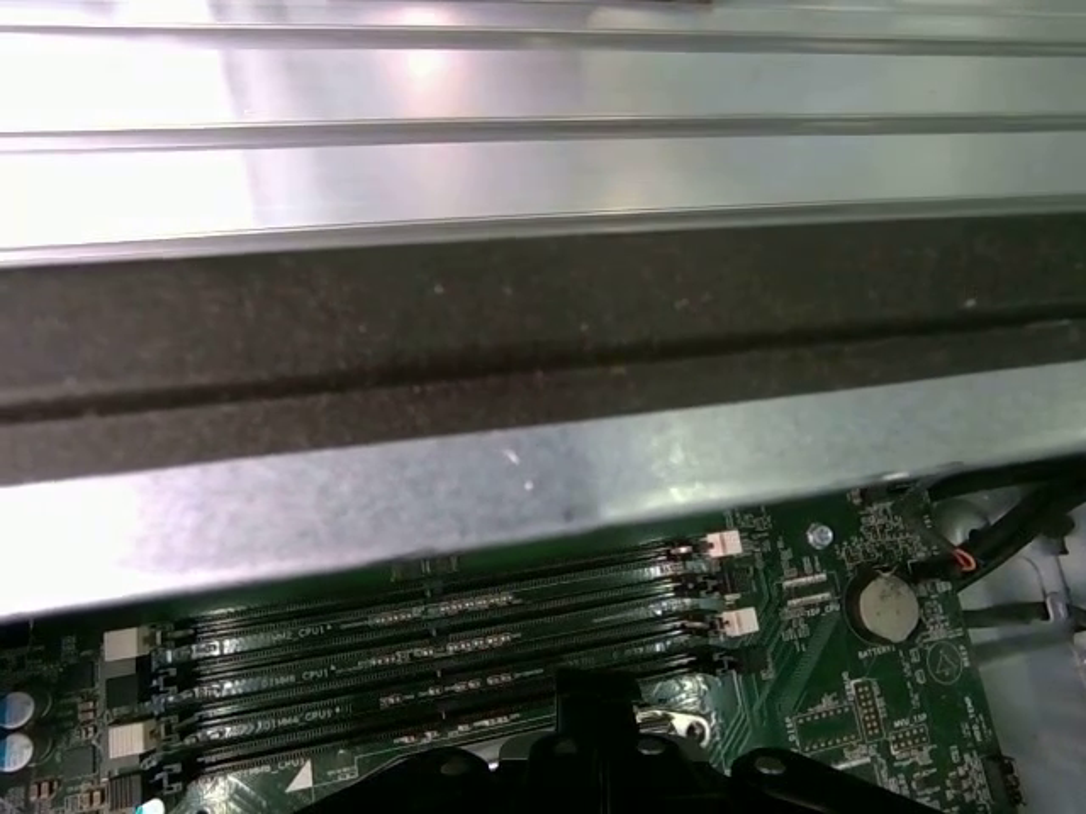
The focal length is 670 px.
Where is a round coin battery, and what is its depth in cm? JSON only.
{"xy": [881, 602], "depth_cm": 19.8}
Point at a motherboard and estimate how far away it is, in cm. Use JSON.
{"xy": [849, 714], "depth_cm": 19.5}
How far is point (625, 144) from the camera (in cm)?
25.2
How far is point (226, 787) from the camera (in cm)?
16.0
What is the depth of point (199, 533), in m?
0.036
